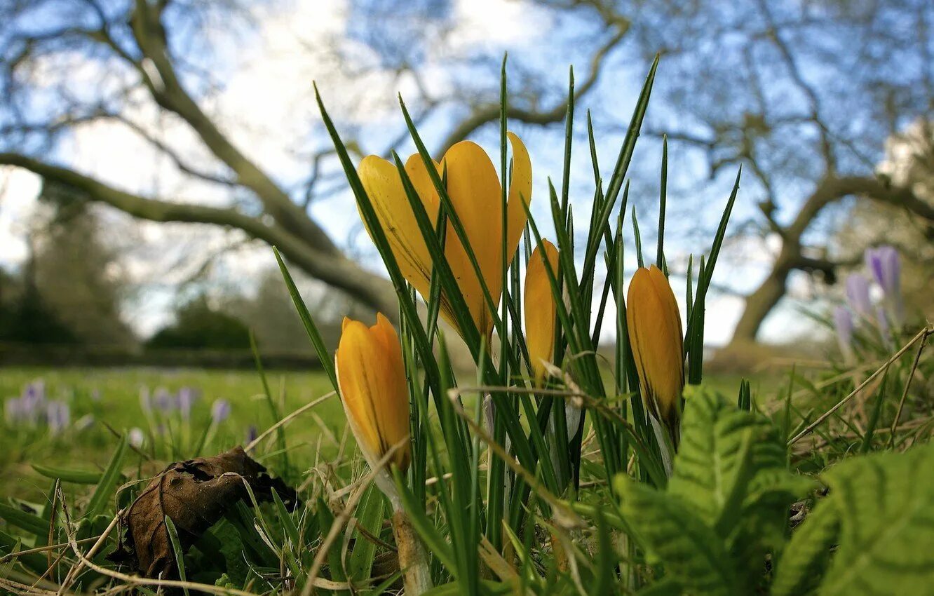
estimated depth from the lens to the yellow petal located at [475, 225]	168 mm.
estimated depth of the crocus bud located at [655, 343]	165 mm.
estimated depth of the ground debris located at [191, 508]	205 mm.
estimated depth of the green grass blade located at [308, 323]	182 mm.
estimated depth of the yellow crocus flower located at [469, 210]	167 mm.
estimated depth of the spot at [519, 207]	173 mm.
